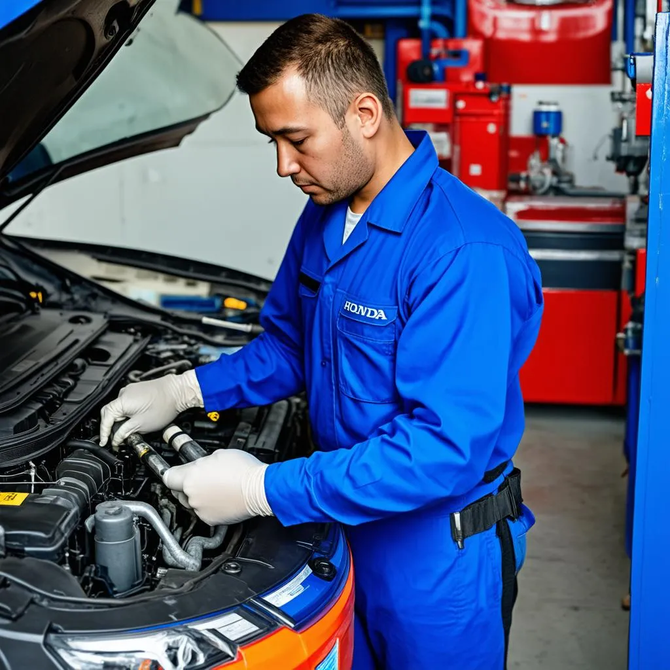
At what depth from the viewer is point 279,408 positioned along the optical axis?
2.31 meters

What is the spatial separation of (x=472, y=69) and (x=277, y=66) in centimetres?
368

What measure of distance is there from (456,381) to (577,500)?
8.37ft

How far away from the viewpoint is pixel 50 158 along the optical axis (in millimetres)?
2689

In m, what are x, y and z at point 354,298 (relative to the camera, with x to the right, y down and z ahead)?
(0.04, -0.07, 1.64)

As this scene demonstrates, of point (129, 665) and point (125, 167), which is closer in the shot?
point (129, 665)

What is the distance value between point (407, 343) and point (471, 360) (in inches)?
4.4

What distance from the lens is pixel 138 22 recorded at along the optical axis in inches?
68.7

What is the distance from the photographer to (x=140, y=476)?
1.80 m

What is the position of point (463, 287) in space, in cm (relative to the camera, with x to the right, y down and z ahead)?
(22, -8, 147)

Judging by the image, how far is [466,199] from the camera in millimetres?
1643

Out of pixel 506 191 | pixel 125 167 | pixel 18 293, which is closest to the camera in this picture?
pixel 18 293

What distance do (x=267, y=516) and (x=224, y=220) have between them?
14.9 ft

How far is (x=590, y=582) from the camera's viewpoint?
10.2 feet

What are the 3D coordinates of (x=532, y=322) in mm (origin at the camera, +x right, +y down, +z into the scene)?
(375, -23, 1667)

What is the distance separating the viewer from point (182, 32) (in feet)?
8.98

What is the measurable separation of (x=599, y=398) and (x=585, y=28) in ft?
7.17

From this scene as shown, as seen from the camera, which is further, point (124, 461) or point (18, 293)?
point (18, 293)

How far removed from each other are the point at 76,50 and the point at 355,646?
1332mm

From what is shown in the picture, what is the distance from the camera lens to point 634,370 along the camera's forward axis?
3.03 metres

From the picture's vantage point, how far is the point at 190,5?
5.67 m

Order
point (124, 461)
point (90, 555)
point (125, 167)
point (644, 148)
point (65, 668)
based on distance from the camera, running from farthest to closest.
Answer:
point (125, 167), point (644, 148), point (124, 461), point (90, 555), point (65, 668)

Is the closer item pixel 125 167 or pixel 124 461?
pixel 124 461
